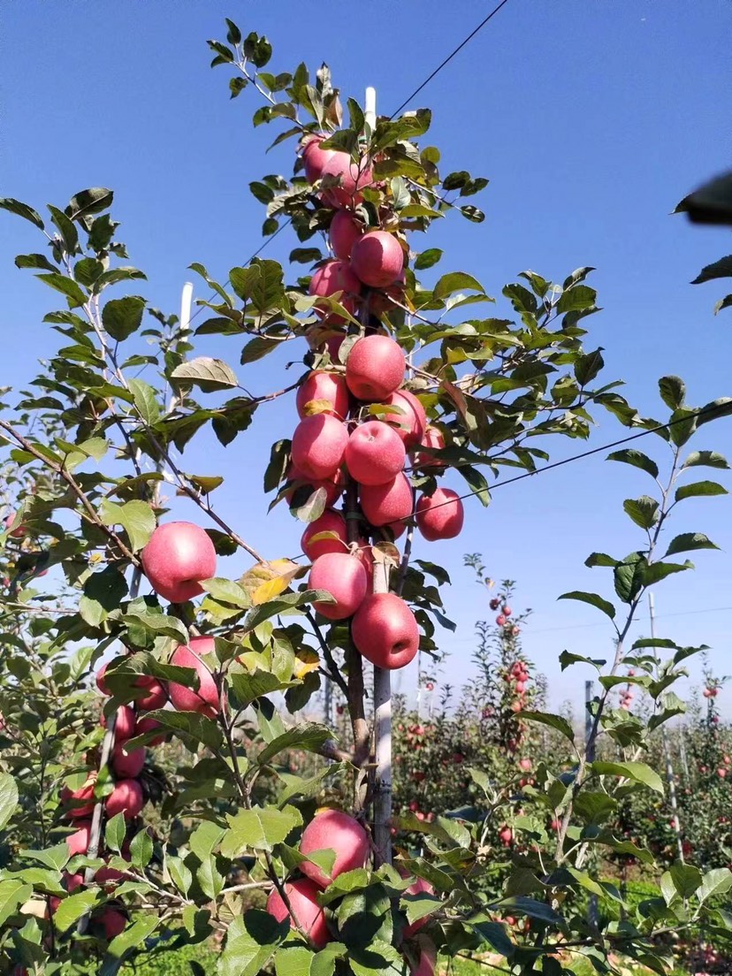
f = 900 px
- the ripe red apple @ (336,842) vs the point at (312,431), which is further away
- the point at (312,431)
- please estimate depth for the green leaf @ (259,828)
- about 0.84 metres
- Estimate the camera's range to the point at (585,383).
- about 1.27 metres
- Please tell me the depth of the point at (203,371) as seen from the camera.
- about 1.24 metres
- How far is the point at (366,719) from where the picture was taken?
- about 1.22 metres
